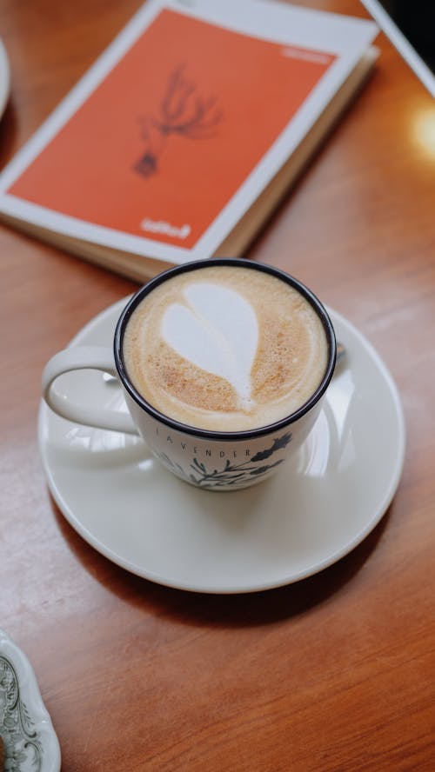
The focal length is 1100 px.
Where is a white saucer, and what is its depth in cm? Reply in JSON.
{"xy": [240, 518], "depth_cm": 45.8}
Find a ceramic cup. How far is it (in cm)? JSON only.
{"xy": [176, 435], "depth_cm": 41.9}
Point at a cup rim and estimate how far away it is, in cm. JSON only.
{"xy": [205, 431], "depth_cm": 40.9}
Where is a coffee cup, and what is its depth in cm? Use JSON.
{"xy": [212, 370], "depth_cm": 43.5}
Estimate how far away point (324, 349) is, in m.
0.438
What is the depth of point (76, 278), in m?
0.547
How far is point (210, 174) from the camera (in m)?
0.568
